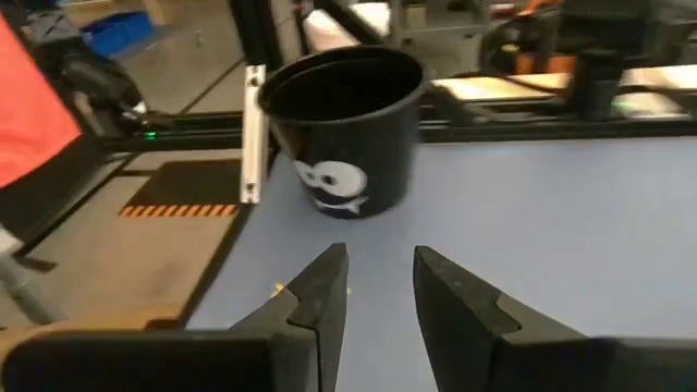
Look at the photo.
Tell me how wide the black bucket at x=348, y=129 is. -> roughly 0.111 meters
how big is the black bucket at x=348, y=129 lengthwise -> About 0.168 meters.
